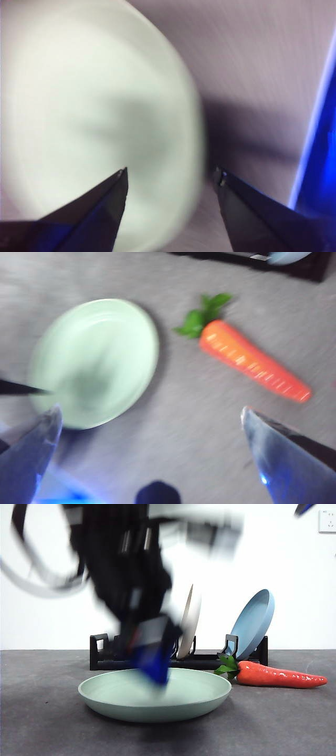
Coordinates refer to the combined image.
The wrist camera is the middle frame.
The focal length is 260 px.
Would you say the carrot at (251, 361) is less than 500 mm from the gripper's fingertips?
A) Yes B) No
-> A)
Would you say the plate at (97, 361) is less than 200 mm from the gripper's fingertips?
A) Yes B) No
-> B)
